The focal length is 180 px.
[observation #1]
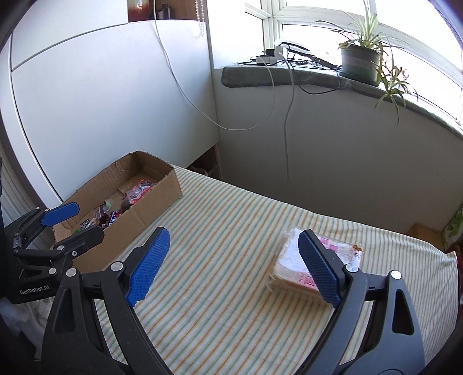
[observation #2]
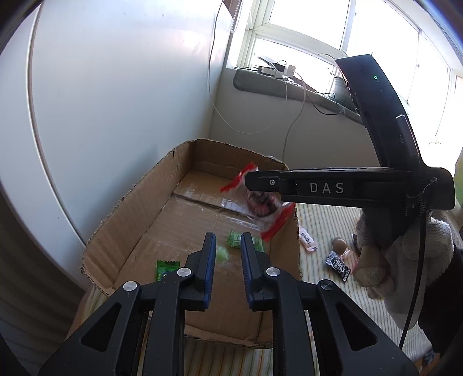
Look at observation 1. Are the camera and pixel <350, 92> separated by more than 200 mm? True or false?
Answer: true
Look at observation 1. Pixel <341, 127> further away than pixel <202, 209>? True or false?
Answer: true
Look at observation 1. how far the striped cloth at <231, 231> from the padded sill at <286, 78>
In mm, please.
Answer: 463 mm
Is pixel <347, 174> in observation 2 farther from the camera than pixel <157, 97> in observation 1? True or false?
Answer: false
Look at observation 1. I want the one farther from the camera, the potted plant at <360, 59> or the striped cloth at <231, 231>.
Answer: the potted plant
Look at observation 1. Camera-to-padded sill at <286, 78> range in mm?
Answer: 457 mm
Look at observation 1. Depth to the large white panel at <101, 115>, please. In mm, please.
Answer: 308 mm
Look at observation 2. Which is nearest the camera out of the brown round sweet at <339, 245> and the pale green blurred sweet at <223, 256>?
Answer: the pale green blurred sweet
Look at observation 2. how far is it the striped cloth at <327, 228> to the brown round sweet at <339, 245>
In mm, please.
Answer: 45 mm
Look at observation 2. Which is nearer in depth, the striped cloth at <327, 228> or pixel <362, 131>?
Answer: the striped cloth at <327, 228>
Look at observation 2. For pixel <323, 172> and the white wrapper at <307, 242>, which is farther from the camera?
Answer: the white wrapper at <307, 242>
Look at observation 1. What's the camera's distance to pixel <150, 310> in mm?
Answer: 168 mm
